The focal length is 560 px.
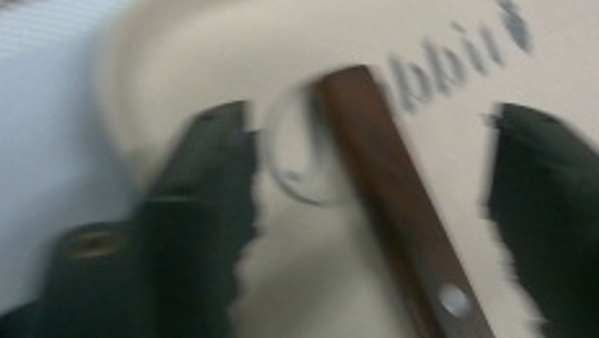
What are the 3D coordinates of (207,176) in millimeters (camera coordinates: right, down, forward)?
(-13, 1, 80)

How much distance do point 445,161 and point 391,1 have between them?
0.052 meters

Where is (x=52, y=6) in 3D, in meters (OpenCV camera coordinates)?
(-0.062, -0.041, 0.141)

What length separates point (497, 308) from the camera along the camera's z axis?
0.444 feet

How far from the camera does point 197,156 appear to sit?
85 mm

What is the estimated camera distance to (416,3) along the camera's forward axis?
0.166 metres

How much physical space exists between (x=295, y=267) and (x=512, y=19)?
10.8 centimetres

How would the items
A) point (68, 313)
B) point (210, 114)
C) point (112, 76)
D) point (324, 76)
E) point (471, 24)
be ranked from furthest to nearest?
point (471, 24) > point (324, 76) > point (112, 76) > point (210, 114) > point (68, 313)

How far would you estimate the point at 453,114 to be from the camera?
6.03 inches

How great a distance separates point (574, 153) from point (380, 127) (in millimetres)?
60

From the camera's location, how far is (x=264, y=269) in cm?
12.6

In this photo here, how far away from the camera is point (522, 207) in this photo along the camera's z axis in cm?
8.8

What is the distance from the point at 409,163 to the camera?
0.137 m

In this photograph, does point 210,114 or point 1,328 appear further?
point 210,114

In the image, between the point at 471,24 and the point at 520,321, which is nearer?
the point at 520,321

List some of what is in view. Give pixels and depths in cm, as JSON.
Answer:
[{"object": "brown wooden handle", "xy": [406, 207], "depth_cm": 13.2}]

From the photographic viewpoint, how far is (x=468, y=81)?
159mm

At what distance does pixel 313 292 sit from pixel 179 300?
2.12 inches
